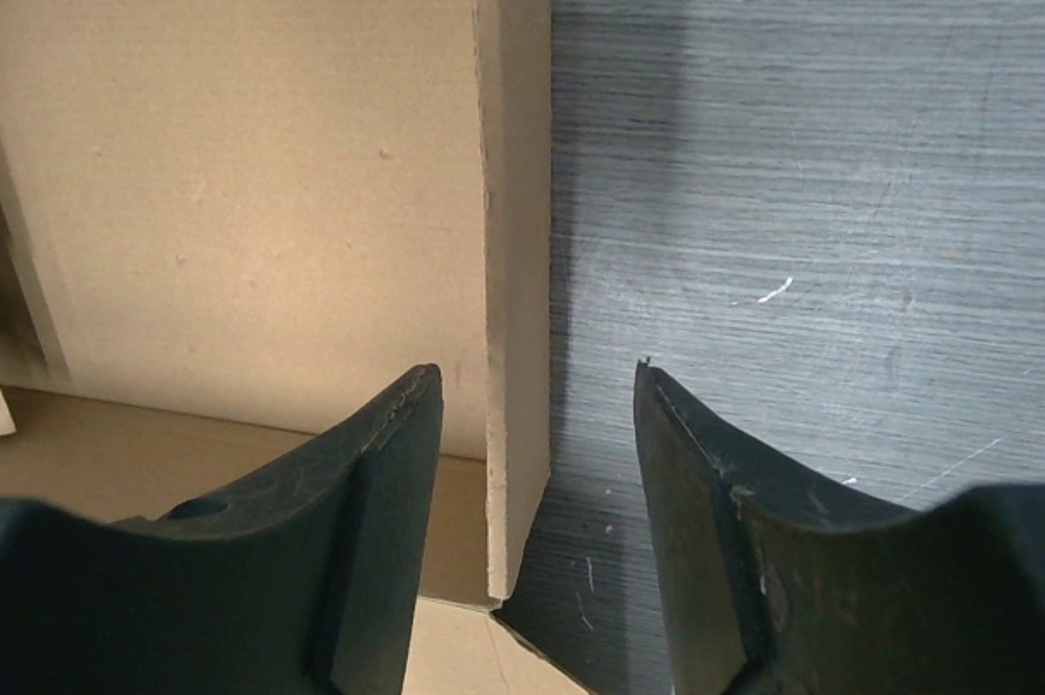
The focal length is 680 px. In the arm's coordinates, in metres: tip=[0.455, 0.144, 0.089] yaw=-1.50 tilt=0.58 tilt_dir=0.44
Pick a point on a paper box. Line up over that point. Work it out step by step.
Paper box: at (278, 95)
Going straight down, the gripper lands at: (587, 275)
Offset right in the picture: about -0.101 m
Offset up in the picture: about 0.054 m
Picture right, in the arm's axes = (cos(yaw), sin(yaw)) = (cos(-1.50), sin(-1.50)) = (0.071, -0.997)
Picture up, in the arm's axes = (-sin(yaw), cos(yaw)) = (0.997, 0.071)
Move = offset right * picture right + offset up * picture up = -0.101 * (0.071, -0.997) + 0.054 * (0.997, 0.071) = (0.047, 0.105) m
Goal = tip + move = (0.455, 0.144) + (0.047, 0.105) = (0.502, 0.249) m
Distance to move = sqrt(0.047^2 + 0.105^2) = 0.115 m
Already lined up (within 0.02 m)? 0.115 >= 0.02, so no
